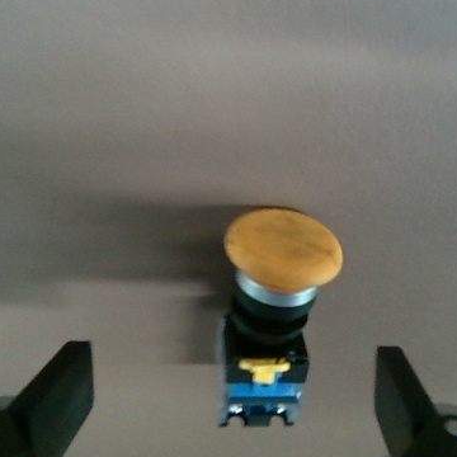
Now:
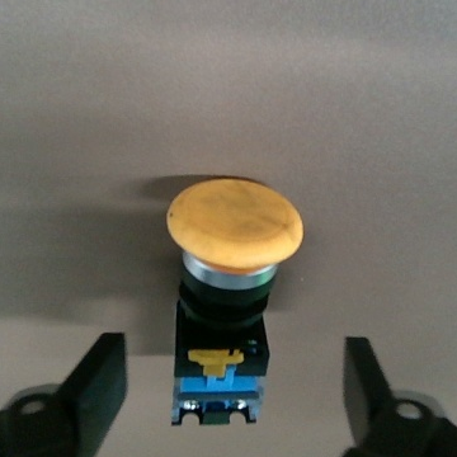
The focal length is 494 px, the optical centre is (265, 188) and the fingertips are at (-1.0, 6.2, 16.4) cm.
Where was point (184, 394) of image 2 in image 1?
[232, 399]
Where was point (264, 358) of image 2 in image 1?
[304, 367]
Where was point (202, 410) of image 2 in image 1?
[246, 413]
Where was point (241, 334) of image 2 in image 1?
[285, 345]
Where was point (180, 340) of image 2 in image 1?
[232, 350]
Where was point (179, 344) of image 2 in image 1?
[230, 353]
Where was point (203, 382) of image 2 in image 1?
[249, 388]
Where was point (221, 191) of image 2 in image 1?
[270, 220]
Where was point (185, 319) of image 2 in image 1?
[236, 331]
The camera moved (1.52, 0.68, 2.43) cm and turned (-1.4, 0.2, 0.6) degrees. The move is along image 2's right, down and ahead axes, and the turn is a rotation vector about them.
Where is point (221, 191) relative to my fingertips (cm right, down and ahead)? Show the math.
In image 1: (270, 220)
Lens distortion: small
Corrected for the turn = (270, 220) rotated by (1.4, -0.2, -0.6) degrees = (269, 208)
Parallax in x = 269 - 221 = 48 px
Pixels from centre = 269 - 265 = 4 px
Depth = (focal length * move right - pixels from centre * move ahead) / parallax = (494 * 1.52 - 4 * 2.43) / 48 = (750.88 - 9.72) / 48 = 741.16 / 48 = 15.4 cm
Right of the camera = (x - centre x) * depth / focal length = (221 - 265) * 15.4 / 494 = -1.4 cm
Down from the camera = (y - centre y) * depth / focal length = (191 - 188) * 15.4 / 494 = 0.1 cm
Offset = (right, down, depth) - fingertips = (-1.4, 0.1, 15.4) - (-1.0, 6.2, 16.4) = (-0.4, -6.1, -1.0) cm
Between the fingers? no
